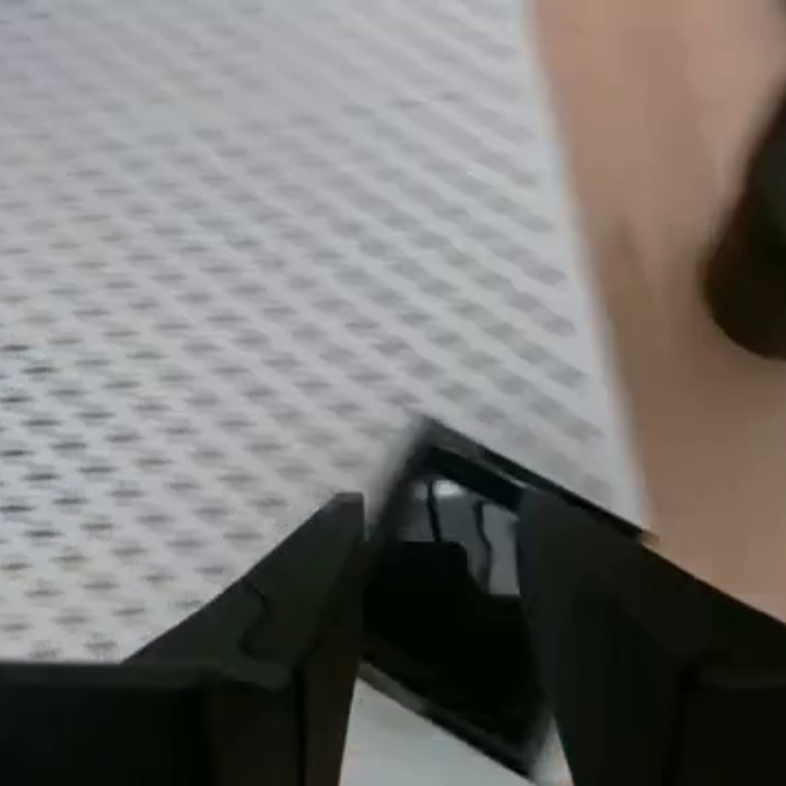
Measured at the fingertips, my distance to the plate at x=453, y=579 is 5.6 centimeters.
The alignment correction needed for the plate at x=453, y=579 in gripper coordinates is 0.9 centimeters to the right and 3.9 centimeters down.
